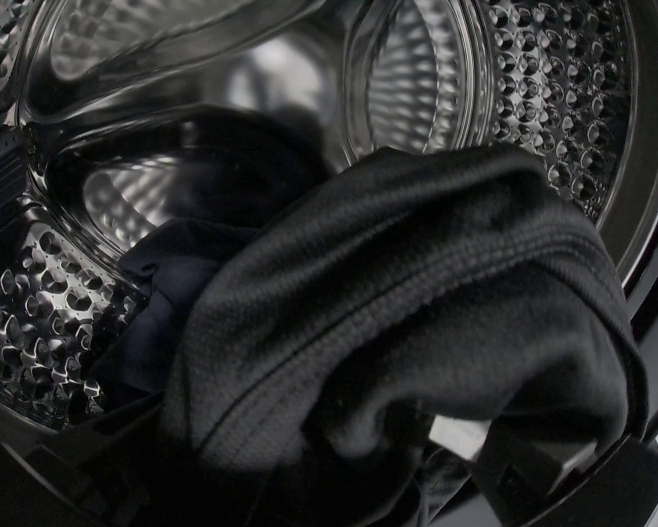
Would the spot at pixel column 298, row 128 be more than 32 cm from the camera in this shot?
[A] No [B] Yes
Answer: [A]
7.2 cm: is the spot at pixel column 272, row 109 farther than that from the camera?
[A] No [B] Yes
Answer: [B]
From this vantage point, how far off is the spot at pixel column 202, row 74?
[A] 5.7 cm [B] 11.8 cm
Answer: [B]
